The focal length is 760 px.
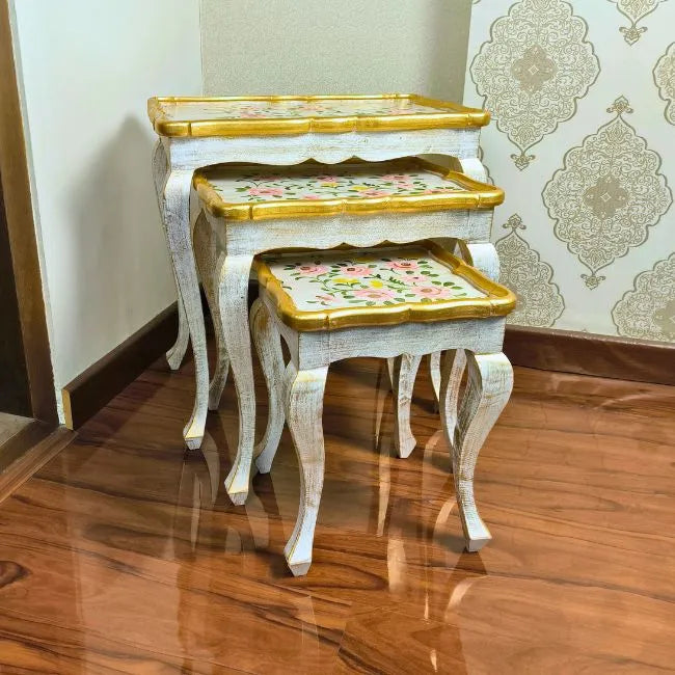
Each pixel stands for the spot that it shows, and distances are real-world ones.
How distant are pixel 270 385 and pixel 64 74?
0.65m

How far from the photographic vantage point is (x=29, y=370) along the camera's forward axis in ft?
4.36

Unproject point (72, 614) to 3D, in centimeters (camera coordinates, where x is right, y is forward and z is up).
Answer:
(-35, 101, -37)

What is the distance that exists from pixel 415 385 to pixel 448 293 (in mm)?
645

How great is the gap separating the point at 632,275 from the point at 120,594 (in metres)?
1.20

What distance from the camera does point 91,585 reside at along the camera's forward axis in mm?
1061

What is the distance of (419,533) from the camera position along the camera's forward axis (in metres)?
1.19

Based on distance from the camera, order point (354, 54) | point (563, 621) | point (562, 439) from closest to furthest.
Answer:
point (563, 621), point (562, 439), point (354, 54)

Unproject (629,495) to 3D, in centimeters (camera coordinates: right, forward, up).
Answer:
(50, 129, -27)

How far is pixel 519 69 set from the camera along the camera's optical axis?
4.99ft

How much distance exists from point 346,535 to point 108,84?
96cm

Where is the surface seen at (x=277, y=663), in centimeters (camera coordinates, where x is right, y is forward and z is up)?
(-7, 94, -40)

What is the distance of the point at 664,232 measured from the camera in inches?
62.3

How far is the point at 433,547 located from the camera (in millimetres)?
1155

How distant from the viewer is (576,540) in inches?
46.3

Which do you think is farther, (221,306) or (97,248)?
(97,248)

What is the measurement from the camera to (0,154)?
120 cm

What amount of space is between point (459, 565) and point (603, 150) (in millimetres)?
911

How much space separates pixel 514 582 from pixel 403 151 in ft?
2.28

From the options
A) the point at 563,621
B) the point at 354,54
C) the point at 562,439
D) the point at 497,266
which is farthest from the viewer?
the point at 354,54

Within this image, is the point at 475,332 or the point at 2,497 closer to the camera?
the point at 475,332

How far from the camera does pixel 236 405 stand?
1562 mm

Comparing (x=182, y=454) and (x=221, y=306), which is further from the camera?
(x=182, y=454)
